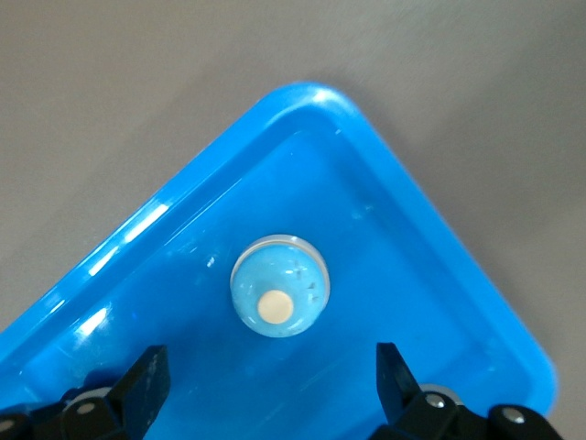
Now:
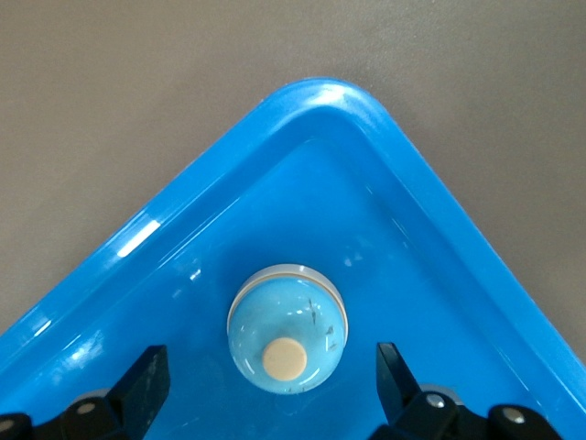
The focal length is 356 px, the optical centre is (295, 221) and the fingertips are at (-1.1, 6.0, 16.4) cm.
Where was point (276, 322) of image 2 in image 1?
[268, 278]
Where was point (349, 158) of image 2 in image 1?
[331, 147]
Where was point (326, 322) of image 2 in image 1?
[309, 279]
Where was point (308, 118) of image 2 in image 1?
[295, 115]
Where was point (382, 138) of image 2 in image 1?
[355, 132]
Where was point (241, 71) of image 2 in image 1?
[242, 74]
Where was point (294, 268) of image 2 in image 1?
[286, 237]
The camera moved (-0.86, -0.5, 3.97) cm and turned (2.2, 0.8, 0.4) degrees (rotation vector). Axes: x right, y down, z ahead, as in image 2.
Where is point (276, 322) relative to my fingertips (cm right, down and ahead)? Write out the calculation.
Same point in image 1: (268, 278)
Lens distortion: small
With the camera's turn undone = (268, 278) rotated by (-2.2, -0.8, -0.4) degrees = (263, 292)
Shift in y = 292 − 322 = -30 px
Pixels from centre = 292 − 221 = 71 px
Depth = (focal length × move down − pixels from centre × move ahead) ÷ shift = (356 × (-0.5) − 71 × 3.97) ÷ (-30) = (-178 − 281.87) ÷ (-30) = -459.87 ÷ (-30) = 15.3 cm
Right of the camera = (x − centre x) × depth ÷ focal length = (276 − 295) × 15.3 ÷ 356 = -0.8 cm
Down from the camera = (y − centre y) × depth ÷ focal length = (322 − 221) × 15.3 ÷ 356 = 4.3 cm
From the fingertips = (right, down, depth) − fingertips = (-0.8, 4.3, 15.3) − (-1.1, 6.0, 16.4) = (0.3, -1.7, -1.1) cm
Would closing now pinch that exact spot? maybe
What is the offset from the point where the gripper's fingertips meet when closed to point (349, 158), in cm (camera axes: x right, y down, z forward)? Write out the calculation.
Same point in image 1: (331, 147)
Lens distortion: small
With the camera's turn undone = (331, 147) rotated by (-2.2, -0.8, -0.4) degrees = (325, 161)
Shift in x = 325 − 349 = -24 px
Pixels from centre = 325 − 295 = 30 px
Depth = (focal length × move right − pixels from centre × move ahead) ÷ shift = (356 × (-0.86) − 30 × 3.97) ÷ (-24) = (-306.16 − 119.1) ÷ (-24) = -425.26 ÷ (-24) = 17.7 cm
Right of the camera = (x − centre x) × depth ÷ focal length = (349 − 295) × 17.7 ÷ 356 = 2.7 cm
Down from the camera = (y − centre y) × depth ÷ focal length = (158 − 221) × 17.7 ÷ 356 = -3.1 cm
From the fingertips = (right, down, depth) − fingertips = (2.7, -3.1, 17.7) − (-1.1, 6.0, 16.4) = (3.8, -9.1, 1.3) cm
Would closing now pinch that exact spot? no
